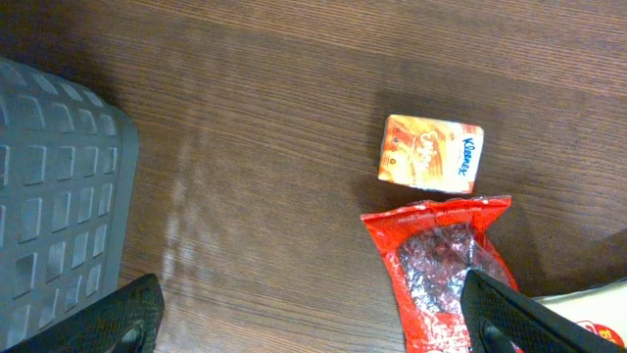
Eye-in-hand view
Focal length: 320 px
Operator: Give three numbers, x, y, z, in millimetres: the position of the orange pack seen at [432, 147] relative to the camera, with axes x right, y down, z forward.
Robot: (93, -23, 249)
